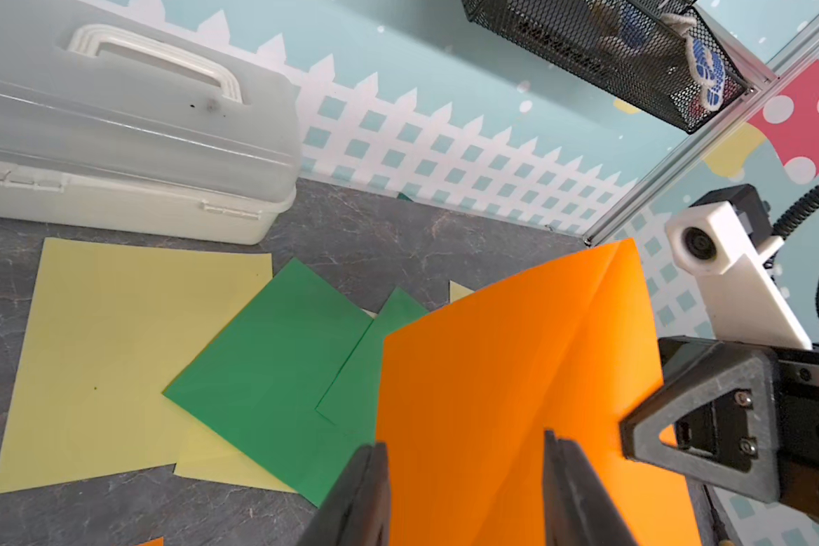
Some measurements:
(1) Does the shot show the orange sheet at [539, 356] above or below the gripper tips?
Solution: Above
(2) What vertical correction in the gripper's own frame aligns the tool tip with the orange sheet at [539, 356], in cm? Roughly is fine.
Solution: Down by 7 cm
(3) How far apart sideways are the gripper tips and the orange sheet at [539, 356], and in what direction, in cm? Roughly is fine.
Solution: Right by 4 cm
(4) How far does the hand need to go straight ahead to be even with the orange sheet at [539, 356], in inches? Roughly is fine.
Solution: 4 in
